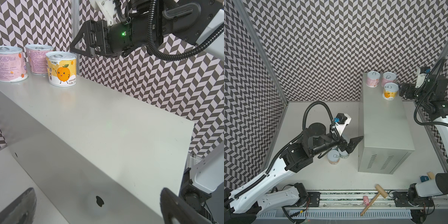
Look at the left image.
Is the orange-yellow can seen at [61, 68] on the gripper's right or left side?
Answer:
left
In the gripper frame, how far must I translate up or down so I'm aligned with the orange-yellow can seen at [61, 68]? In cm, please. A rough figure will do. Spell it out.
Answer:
up: six centimetres
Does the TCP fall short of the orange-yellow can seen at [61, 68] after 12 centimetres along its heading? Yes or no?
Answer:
yes
